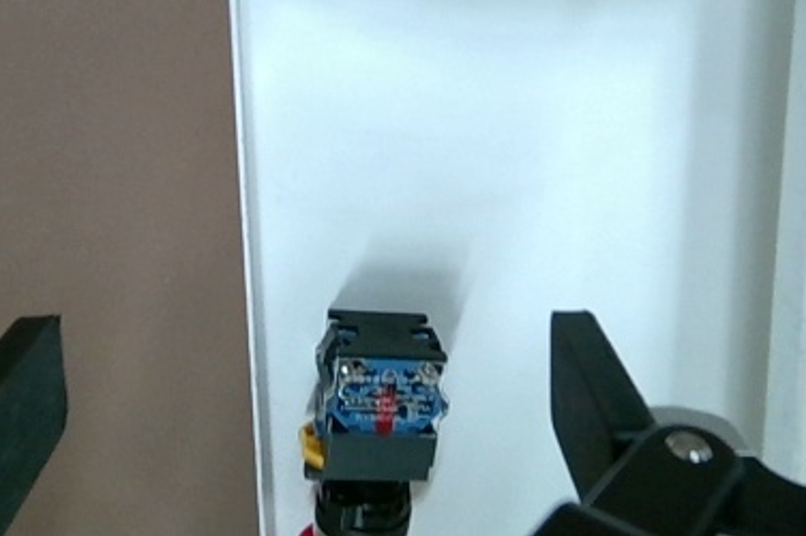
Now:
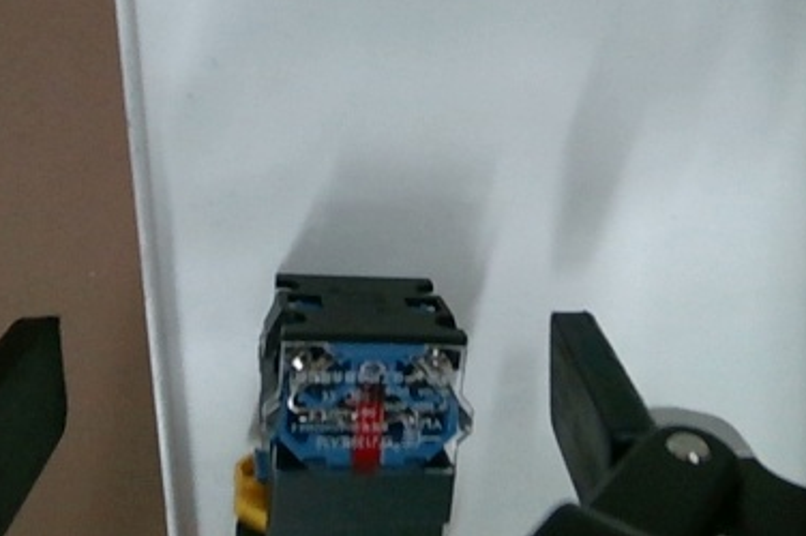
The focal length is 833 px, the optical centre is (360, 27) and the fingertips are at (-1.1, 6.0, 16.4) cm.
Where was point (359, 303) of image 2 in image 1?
[381, 331]
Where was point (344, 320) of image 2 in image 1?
[372, 344]
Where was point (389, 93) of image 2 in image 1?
[405, 198]
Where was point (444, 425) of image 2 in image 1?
[432, 409]
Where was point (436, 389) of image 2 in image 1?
[427, 387]
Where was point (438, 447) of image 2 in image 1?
[427, 421]
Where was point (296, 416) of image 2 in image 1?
[343, 401]
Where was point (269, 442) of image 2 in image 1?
[324, 415]
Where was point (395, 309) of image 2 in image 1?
[403, 336]
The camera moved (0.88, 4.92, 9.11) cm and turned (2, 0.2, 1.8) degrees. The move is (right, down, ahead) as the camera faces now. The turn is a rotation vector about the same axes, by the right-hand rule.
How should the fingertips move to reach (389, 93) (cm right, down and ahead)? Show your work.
Same point in image 1: (405, 198)
Lens distortion: small
Corrected for the turn = (405, 198) rotated by (-2, -0.2, -1.8) degrees = (408, 227)
Disparity in y = 227 - 93 = 134 px
Pixels from centre = 227 - 27 = 200 px
Depth = (focal length * move down - pixels from centre * move ahead) / disparity = (833 * 4.92 - 200 * 9.11) / 134 = (4098.36 - 1822) / 134 = 2276.36 / 134 = 17.0 cm
Right of the camera = (x - centre x) * depth / focal length = (389 - 360) * 17.0 / 833 = 0.6 cm
Down from the camera = (y - centre y) * depth / focal length = (93 - 27) * 17.0 / 833 = 1.3 cm
From the fingertips = (right, down, depth) - fingertips = (0.6, 1.3, 17.0) - (-1.1, 6.0, 16.4) = (1.7, -4.7, 0.6) cm
Would closing now pinch that exact spot? no
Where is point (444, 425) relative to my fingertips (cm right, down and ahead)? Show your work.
Same point in image 1: (432, 409)
Lens distortion: small, but the parallax is too slight for a reliable depth
Estimated depth ≈ 14.5 cm
Right of the camera = (x - centre x) * depth / focal length = (444 - 360) * 14.5 / 833 = 1.5 cm
Down from the camera = (y - centre y) * depth / focal length = (425 - 27) * 14.5 / 833 = 6.9 cm
From the fingertips = (right, down, depth) - fingertips = (1.5, 6.9, 14.5) - (-1.1, 6.0, 16.4) = (2.6, 0.9, -1.9) cm
Would closing now pinch that exact spot? maybe
